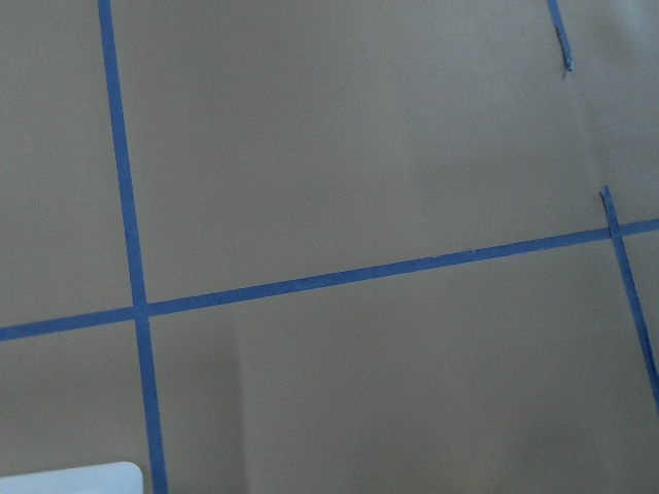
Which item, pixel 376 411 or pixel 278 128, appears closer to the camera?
pixel 376 411

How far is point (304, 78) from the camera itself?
16.06 inches

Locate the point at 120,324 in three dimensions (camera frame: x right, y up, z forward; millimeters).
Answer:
(-156, -57, 359)

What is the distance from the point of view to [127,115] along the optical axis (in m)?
0.385

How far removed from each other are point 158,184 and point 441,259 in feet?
0.777

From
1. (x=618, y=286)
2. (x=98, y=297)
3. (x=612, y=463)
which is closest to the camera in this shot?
(x=98, y=297)

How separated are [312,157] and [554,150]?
21.6 cm

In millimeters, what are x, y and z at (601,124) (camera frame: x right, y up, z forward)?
(249, 114, 435)

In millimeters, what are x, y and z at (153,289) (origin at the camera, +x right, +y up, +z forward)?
(-134, -31, 366)

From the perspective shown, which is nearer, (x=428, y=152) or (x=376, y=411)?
(x=376, y=411)

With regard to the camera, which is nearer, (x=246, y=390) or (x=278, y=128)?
(x=246, y=390)

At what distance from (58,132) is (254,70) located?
16.4 cm

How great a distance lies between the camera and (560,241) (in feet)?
1.352

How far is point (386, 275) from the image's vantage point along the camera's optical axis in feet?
1.276

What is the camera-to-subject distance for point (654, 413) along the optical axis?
396 mm

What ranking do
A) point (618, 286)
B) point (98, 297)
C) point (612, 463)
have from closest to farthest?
point (98, 297) < point (612, 463) < point (618, 286)

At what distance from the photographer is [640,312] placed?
41.0 centimetres

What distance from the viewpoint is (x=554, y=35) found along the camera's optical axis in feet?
1.458

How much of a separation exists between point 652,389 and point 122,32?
534mm

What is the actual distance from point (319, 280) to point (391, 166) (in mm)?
115

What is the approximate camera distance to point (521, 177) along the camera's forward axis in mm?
417

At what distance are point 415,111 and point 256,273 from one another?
0.640ft

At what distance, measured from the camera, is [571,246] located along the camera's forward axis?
1.353 ft
